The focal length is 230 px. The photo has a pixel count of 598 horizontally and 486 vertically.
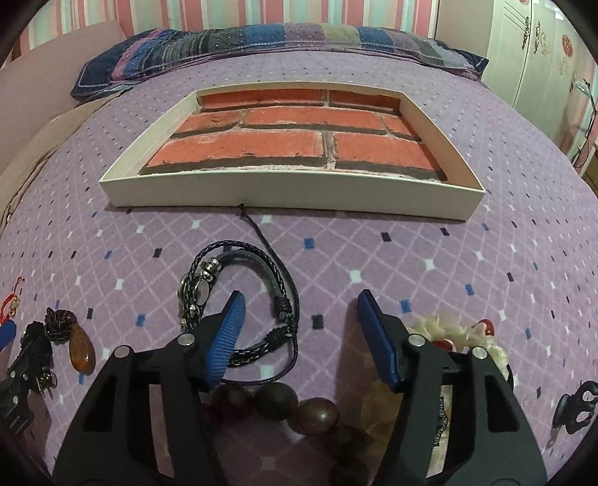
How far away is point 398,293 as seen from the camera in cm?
12.7

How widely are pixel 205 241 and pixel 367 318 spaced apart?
0.374 feet

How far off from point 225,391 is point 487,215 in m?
0.25

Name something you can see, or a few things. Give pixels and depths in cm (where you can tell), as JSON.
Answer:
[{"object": "braided bracelet", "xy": [258, 299]}, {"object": "tray", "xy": [292, 194], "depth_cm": 15.9}]

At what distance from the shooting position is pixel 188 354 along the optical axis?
0.07 meters

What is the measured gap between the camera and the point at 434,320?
0.10 m

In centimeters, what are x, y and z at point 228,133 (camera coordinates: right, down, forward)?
(-8.3, -12.5, 24.7)

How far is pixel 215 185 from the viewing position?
15.5 centimetres

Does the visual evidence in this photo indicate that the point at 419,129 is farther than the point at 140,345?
Yes

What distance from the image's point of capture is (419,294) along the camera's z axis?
12.6 cm

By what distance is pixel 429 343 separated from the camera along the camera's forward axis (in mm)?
68

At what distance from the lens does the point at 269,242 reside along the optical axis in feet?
0.49

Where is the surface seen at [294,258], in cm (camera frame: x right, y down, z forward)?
(-0.2, 1.3, 14.3)

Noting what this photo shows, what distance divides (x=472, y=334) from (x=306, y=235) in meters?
0.12

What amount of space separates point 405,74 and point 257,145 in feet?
2.02

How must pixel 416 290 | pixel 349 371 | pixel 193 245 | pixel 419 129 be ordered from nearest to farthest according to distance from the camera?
1. pixel 349 371
2. pixel 416 290
3. pixel 193 245
4. pixel 419 129

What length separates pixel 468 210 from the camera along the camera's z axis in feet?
0.50

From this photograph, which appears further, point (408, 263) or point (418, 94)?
point (418, 94)
